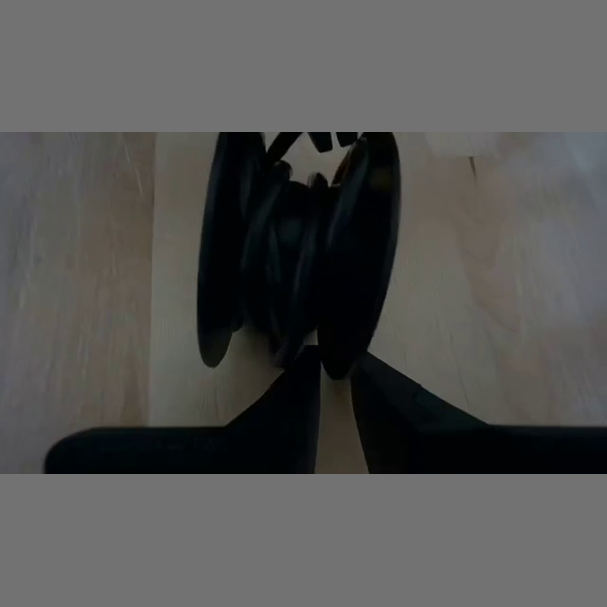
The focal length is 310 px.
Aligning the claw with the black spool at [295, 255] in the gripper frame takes 1 cm left and 4 cm up.
